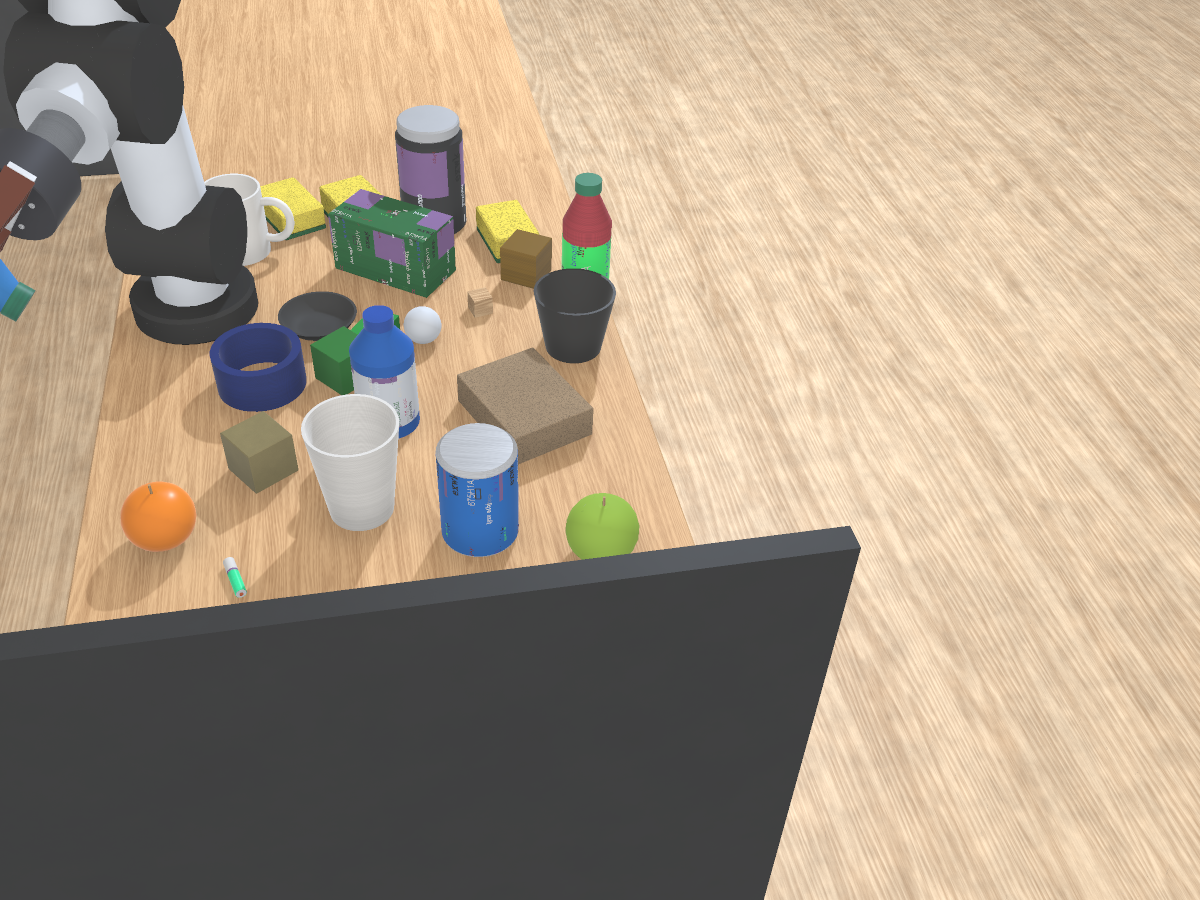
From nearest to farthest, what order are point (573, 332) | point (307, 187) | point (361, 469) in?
point (361, 469) < point (573, 332) < point (307, 187)

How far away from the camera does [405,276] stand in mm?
1399

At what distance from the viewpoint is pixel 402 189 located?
147.0cm

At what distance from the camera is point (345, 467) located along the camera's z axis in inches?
41.09

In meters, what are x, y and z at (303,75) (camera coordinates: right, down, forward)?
(-0.471, -0.595, 1.846)

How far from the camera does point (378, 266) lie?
1.409 m

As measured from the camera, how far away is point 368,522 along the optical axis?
1109mm

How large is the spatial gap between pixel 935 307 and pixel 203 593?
1.964 m

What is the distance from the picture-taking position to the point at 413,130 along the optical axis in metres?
1.405

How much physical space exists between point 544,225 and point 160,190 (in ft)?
1.666

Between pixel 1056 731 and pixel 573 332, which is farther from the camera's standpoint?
pixel 1056 731

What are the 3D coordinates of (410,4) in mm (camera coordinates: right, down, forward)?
(-339, -796, 2075)

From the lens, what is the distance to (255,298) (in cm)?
136.0

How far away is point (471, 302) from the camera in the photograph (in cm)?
137.6

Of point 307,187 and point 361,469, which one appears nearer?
point 361,469

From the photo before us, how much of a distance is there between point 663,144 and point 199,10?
141.0 cm

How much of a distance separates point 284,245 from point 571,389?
0.491 m

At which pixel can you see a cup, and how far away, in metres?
[356,476], 1.055 metres
